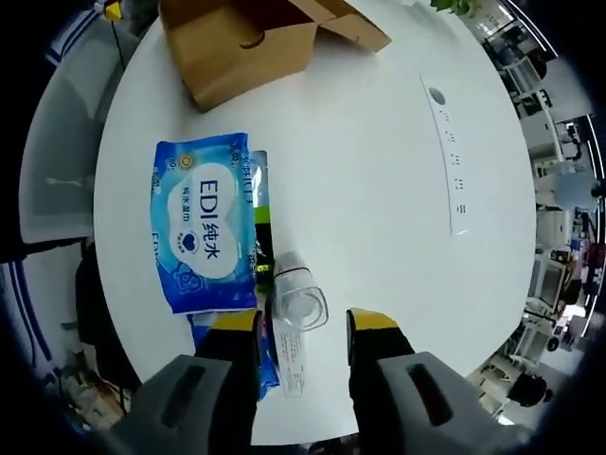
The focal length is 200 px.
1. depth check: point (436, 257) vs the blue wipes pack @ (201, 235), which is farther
Point (436, 257)
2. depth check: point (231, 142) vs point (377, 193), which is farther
Point (377, 193)
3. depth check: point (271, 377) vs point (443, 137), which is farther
Point (443, 137)
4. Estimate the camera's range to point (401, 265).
24.2cm
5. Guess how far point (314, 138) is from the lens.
22.4cm
